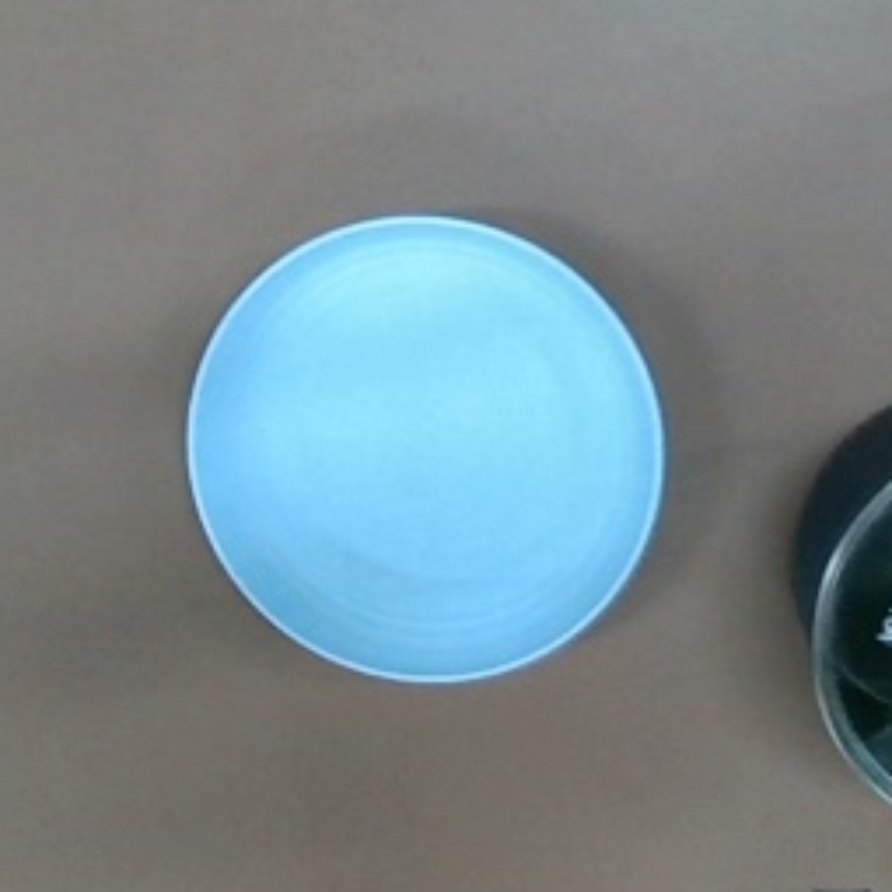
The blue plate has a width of 19.8 centimeters.
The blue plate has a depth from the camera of 58.4 centimeters.
